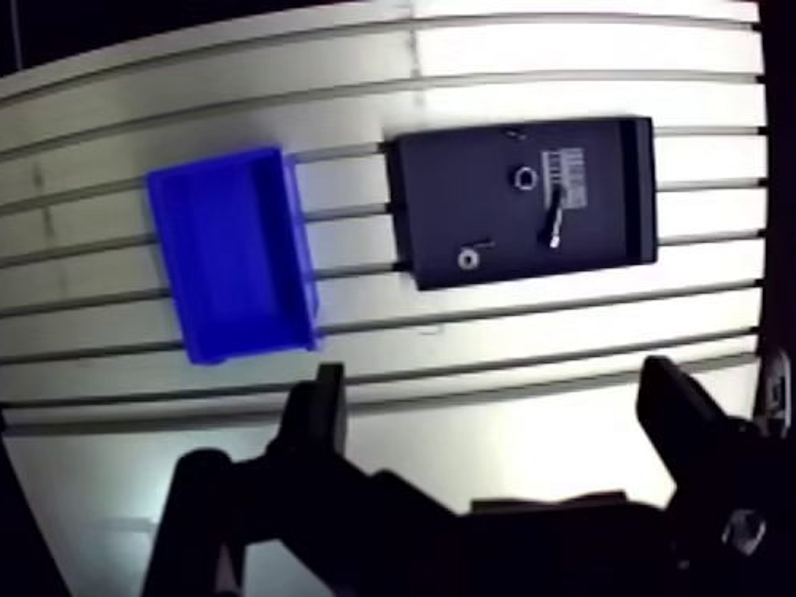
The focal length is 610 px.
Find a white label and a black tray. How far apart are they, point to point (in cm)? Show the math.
White label: at (568, 164), depth ~ 48.2 cm
Black tray: at (432, 191), depth ~ 48.6 cm
Difference across the image ~ 11.6 cm
Depth difference = 48.6 - 48.2 = 0.4 cm
Distance = sqrt(difference across the image**2 + depth difference**2) = sqrt(11.6**2 + 0.4**2) = 11.6 cm
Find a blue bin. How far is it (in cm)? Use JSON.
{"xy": [229, 262], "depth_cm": 50.6}
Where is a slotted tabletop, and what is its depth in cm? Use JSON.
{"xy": [115, 142], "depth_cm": 47.3}
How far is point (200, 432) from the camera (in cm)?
54.7
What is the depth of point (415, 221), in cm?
48.8
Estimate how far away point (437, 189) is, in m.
0.486
